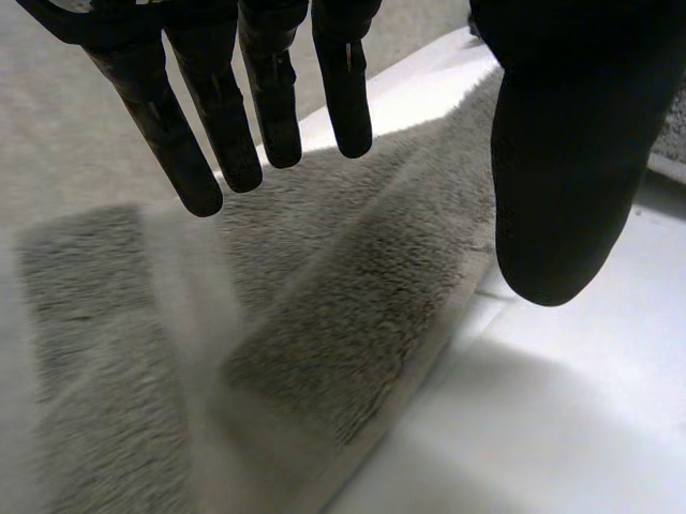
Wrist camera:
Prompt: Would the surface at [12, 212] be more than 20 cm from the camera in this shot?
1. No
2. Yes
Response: 2. Yes

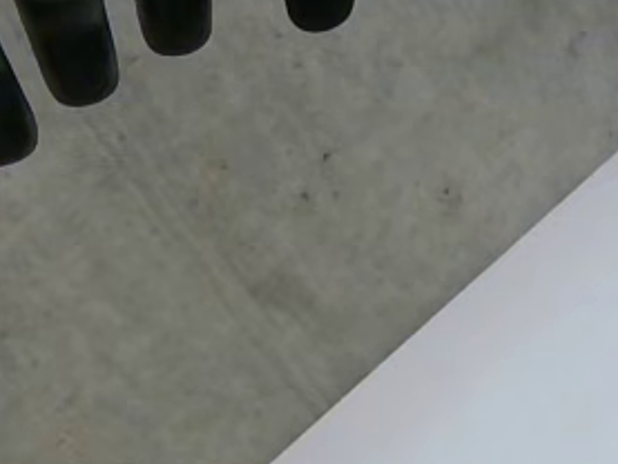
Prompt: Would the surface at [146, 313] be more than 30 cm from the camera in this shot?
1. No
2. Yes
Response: 2. Yes

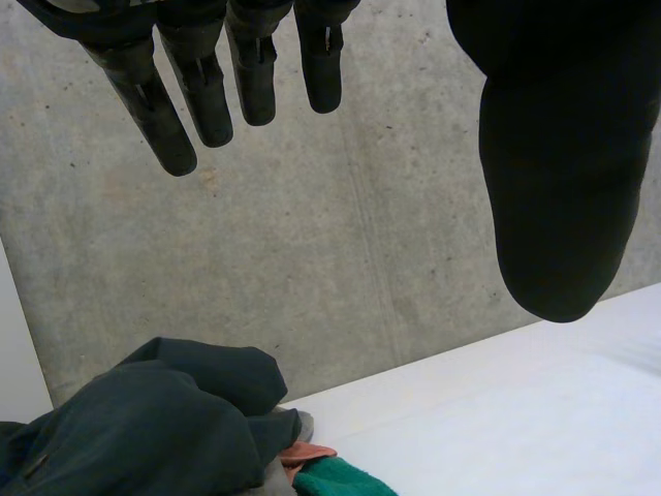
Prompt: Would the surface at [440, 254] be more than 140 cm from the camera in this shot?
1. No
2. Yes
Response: 1. No

